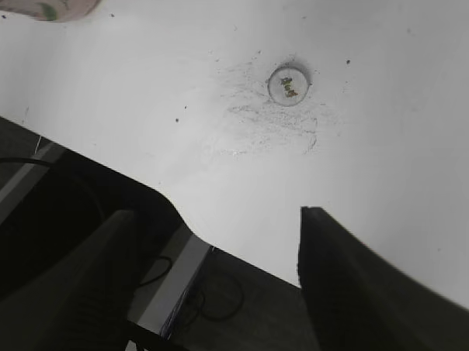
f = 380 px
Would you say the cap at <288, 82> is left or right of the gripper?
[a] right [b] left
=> [a] right
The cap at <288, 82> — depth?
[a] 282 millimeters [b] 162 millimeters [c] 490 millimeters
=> [a] 282 millimeters
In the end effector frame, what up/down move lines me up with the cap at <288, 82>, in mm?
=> 8 millimeters up
